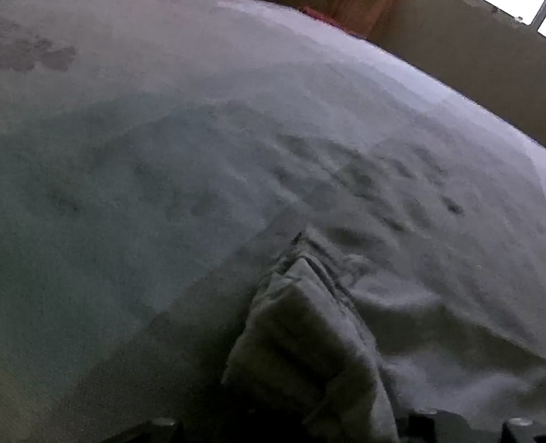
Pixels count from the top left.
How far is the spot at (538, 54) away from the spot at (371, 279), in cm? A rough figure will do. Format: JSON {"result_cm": 250}
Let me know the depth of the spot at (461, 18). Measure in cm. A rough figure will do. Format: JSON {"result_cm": 215}
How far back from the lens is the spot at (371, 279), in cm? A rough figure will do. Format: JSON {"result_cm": 22}
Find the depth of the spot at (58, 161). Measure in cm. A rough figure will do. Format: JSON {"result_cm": 24}
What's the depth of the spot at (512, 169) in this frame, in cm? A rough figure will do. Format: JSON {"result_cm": 64}
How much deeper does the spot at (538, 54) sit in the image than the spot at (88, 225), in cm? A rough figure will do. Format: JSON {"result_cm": 181}
